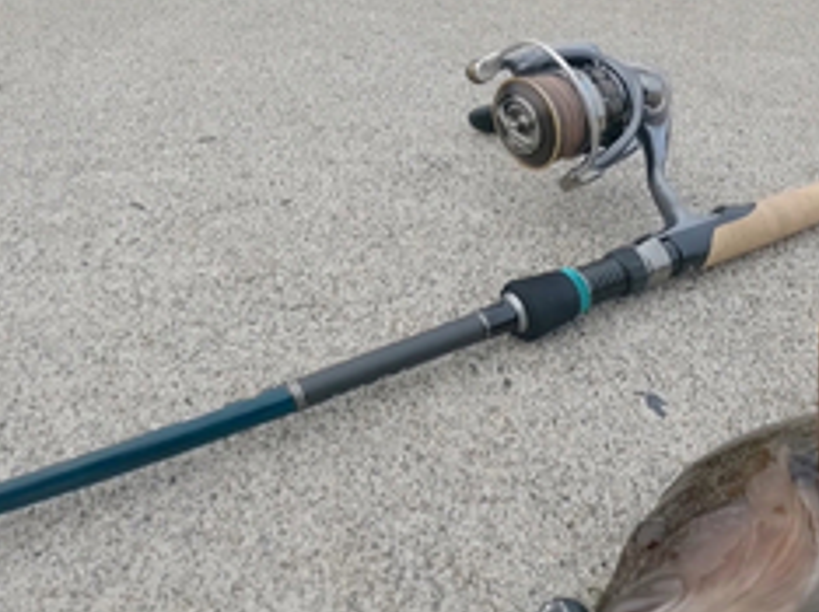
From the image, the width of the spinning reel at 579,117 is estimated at 2.6 inches.
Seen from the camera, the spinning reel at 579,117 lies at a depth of 19.6 inches.
